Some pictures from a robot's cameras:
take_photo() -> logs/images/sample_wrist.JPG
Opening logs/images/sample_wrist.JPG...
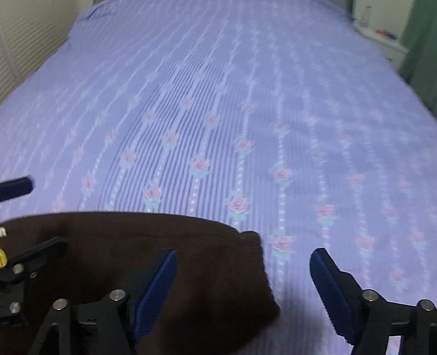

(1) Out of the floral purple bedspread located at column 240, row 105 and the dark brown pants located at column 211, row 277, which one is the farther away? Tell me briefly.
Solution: The floral purple bedspread sits farther back.
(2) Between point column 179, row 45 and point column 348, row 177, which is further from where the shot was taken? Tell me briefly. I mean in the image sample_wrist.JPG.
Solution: It's point column 179, row 45.
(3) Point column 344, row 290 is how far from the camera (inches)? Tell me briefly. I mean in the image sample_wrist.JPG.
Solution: Estimated at 2.8 in.
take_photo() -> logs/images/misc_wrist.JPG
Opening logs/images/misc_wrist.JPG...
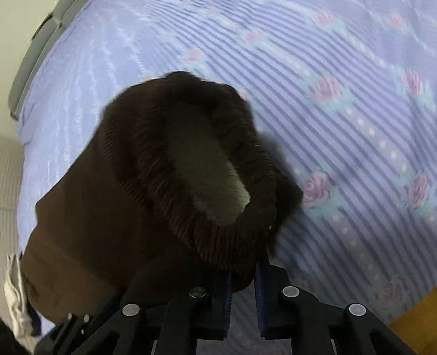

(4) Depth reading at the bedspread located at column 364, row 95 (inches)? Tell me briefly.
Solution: Depth: 4.2 in.
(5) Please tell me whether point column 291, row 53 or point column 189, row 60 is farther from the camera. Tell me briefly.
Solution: My answer is point column 189, row 60.
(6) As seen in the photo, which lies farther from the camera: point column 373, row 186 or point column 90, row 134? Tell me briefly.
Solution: The more distant is point column 90, row 134.
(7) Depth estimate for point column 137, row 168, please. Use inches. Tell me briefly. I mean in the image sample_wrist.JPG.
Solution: It's about 11.1 in away.
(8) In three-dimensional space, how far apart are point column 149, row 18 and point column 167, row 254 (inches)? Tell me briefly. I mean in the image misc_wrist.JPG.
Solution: Estimated: 15.0 in.
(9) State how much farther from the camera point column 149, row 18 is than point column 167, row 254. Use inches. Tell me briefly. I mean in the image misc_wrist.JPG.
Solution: 6.9 in farther.
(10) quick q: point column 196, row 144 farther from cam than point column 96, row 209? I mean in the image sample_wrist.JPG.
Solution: Yes.
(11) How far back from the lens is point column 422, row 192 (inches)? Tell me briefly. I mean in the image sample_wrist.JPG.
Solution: 9.4 in.
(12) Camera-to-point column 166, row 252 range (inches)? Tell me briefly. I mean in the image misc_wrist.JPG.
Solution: I'd estimate 4.8 in.
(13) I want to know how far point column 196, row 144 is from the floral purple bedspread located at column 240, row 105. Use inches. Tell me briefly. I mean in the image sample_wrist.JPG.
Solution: Around 4.3 in.
